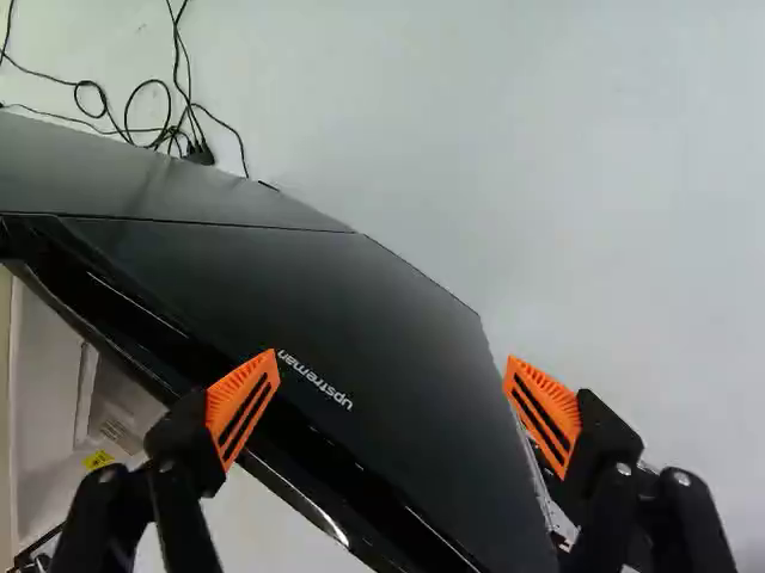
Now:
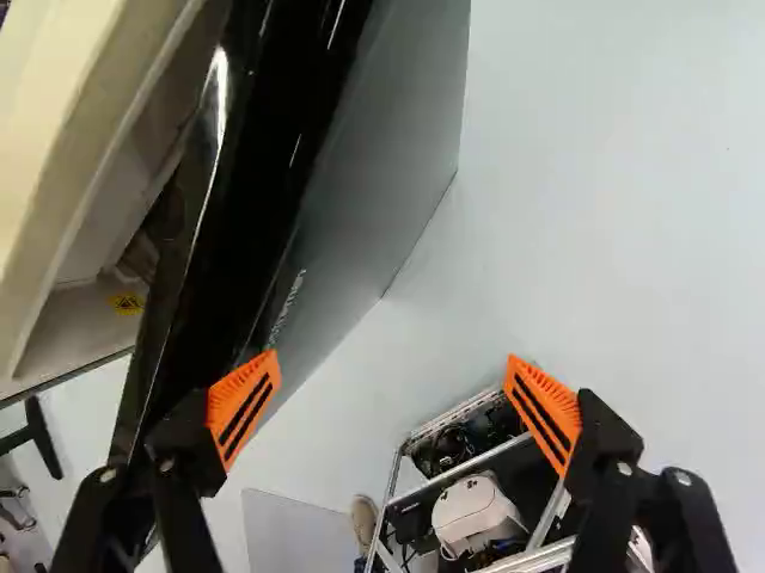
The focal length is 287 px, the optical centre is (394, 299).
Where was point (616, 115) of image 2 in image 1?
[472, 151]
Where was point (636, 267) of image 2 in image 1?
[551, 262]
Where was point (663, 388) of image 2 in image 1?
[636, 360]
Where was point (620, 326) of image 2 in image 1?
[564, 317]
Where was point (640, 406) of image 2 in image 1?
[622, 385]
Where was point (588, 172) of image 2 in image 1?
[471, 202]
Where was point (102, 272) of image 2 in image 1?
[77, 444]
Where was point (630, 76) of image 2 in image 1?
[469, 118]
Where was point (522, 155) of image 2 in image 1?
[414, 209]
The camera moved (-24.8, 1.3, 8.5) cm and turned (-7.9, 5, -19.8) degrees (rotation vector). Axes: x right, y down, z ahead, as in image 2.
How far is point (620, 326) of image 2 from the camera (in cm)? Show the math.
Match in image 1: (564, 317)
Lens distortion: small
Without the rotation = (564, 317) rotated by (7.9, -5, 19.8) degrees = (522, 328)
Disparity in x = 522 - 620 = -98 px
Pixels from centre = 522 - 394 = 128 px
Depth = (focal length * move right - pixels from centre * move ahead) / disparity = (287 * (-24.8) - 128 * 8.5) / (-98) = (-7117.6 - 1088) / (-98) = -8205.6 / (-98) = 83.7 cm
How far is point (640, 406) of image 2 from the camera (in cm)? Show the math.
Match in image 1: (622, 385)
Lens distortion: small
Without the rotation = (622, 385) rotated by (7.9, -5, 19.8) degrees = (544, 401)
Disparity in x = 544 - 640 = -96 px
Pixels from centre = 544 - 394 = 150 px
Depth = (focal length * move right - pixels from centre * move ahead) / disparity = (287 * (-24.8) - 150 * 8.5) / (-96) = (-7117.6 - 1275) / (-96) = -8392.6 / (-96) = 87.4 cm
